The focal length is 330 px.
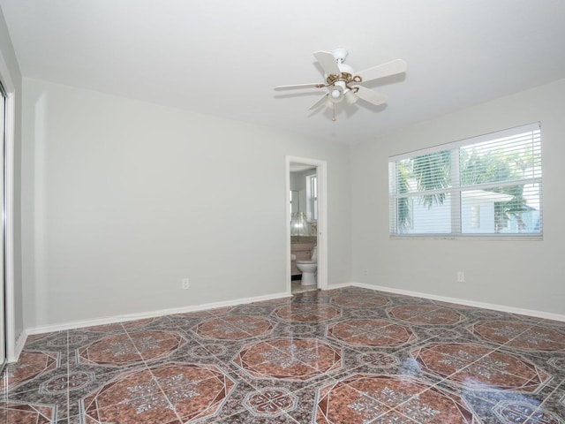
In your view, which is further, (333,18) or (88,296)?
(88,296)

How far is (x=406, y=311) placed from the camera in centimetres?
379

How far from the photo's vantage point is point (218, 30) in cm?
244

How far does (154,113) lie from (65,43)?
1.23 metres

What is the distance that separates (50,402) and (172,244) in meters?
2.10

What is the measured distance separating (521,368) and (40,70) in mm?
4525

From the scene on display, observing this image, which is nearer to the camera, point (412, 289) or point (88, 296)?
point (88, 296)

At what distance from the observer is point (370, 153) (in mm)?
5371

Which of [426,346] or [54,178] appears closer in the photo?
[426,346]

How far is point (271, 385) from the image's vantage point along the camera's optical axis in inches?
79.2

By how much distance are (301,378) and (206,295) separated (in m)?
2.19

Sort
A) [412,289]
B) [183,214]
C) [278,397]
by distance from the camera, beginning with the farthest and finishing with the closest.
[412,289], [183,214], [278,397]

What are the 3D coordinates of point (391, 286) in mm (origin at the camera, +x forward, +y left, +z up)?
(4965, -1639, -1121)

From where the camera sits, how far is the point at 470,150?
4129mm

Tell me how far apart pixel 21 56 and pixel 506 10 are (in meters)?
3.73

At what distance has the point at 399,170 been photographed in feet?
16.4

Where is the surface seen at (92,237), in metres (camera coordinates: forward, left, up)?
(3.37, 1.94, -0.26)

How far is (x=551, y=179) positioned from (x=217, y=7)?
3.59 m

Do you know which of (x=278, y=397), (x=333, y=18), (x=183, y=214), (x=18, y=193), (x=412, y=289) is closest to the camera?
(x=278, y=397)

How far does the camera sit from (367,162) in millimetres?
5406

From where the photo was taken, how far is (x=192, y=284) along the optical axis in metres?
3.93

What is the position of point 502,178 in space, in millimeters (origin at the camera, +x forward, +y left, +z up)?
(3832, -2556, 384)

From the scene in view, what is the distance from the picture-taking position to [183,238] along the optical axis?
3.90 metres
